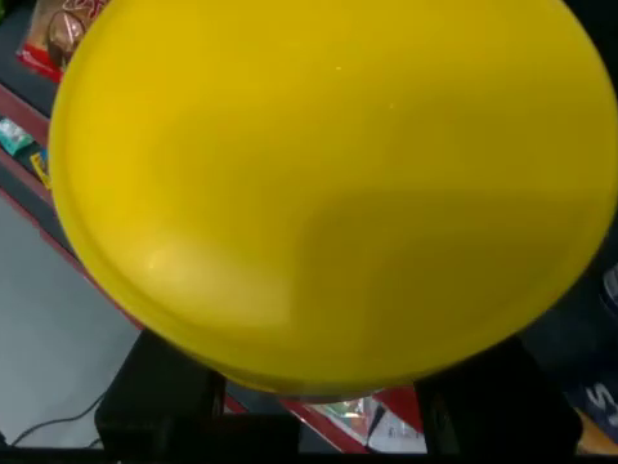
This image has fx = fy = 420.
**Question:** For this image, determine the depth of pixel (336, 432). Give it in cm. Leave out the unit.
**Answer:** 72.4

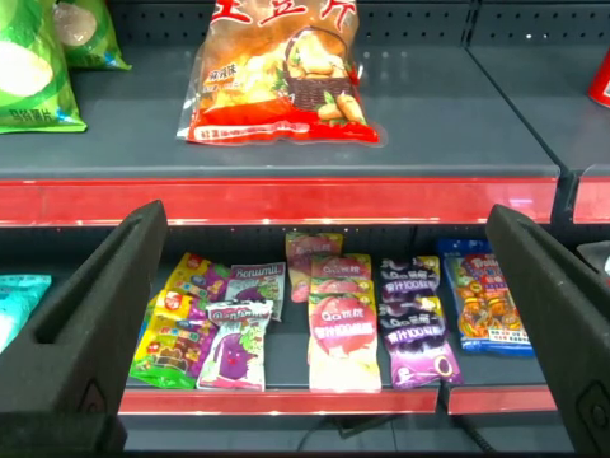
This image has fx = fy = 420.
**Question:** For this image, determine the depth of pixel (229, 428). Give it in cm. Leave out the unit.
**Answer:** 94.0

